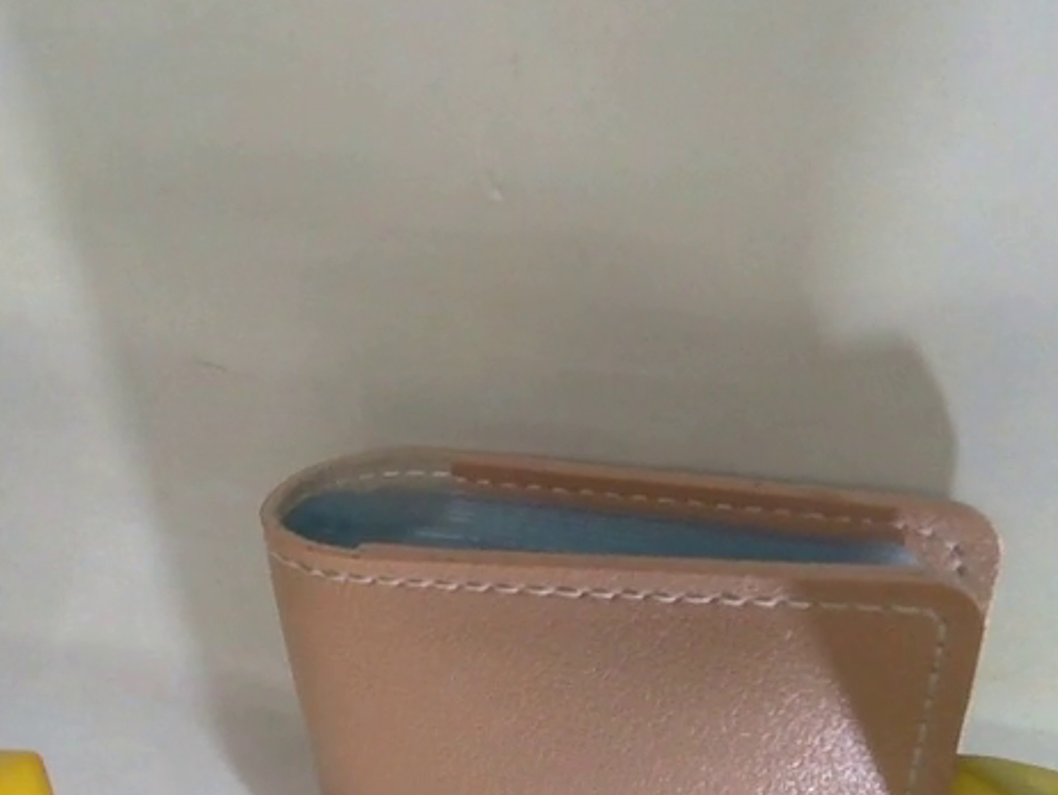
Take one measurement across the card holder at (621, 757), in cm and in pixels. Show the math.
Actual size ≈ 6.6 cm
Edge pixels: (312, 738), (958, 738)
Size in pixels = 958 - 312 = 646 px
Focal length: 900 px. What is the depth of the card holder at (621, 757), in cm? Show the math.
Depth = focal length * actual size / size in pixels = 900 * 6.6 / 646 = 9.2 cm
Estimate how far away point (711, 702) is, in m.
0.086
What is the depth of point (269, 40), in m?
0.092
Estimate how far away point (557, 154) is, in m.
0.088
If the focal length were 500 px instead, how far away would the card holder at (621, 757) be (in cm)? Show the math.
Depth = focal length * actual size / size in pixels = 500 * 6.6 / 646 = 5.1 cm
